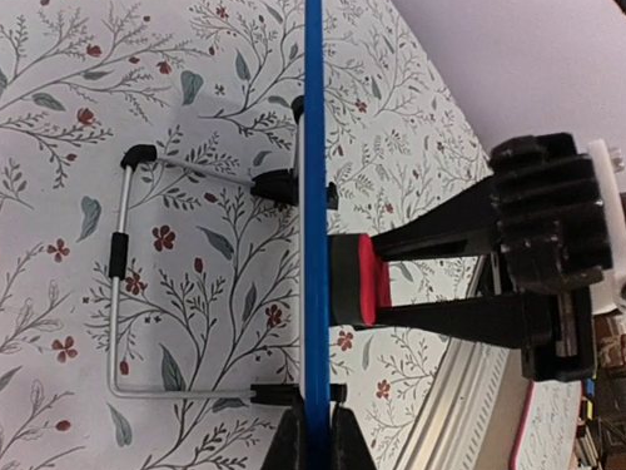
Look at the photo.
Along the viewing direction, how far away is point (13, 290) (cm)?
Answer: It's roughly 18.7 centimeters from the lens.
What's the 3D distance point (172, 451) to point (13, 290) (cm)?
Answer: Approximately 12.9 centimeters.
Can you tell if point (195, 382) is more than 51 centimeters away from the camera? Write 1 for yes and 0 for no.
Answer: 0
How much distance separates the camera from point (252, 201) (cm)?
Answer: 31.4 centimeters, roughly.
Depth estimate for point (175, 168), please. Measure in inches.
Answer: About 10.9 inches from the camera.
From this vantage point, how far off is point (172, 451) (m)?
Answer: Roughly 0.223 meters.
